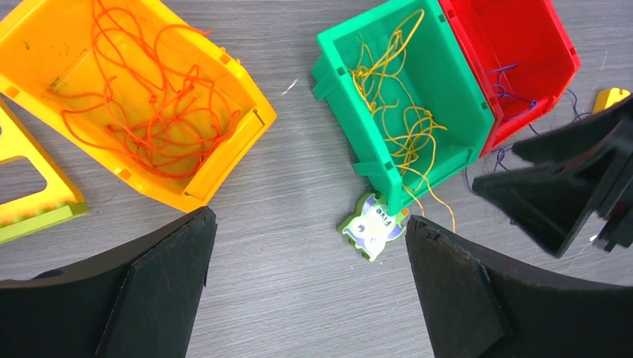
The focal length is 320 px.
The TCP must translate sideways to align with the yellow bin at <47, 56>, by 8.2 inches left.
The side of the gripper that the red bin at <513, 39> is on is the right.
The remaining forward travel before the fingers are even with the red bin at <513, 39> is 11.1 inches.
The approach-axis offset between the TCP and the yellow bin at <47, 56> is 6.1 inches.
